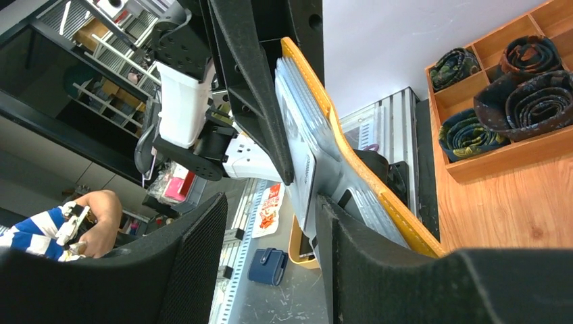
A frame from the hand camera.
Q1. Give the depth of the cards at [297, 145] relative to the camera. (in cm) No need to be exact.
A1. It's roughly 13 cm from the lens.

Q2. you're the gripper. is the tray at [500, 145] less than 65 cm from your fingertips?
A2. yes

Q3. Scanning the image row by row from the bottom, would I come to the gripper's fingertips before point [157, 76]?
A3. Yes.

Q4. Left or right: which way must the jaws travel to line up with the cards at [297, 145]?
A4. Hmm, right.

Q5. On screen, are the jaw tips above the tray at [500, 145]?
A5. No.

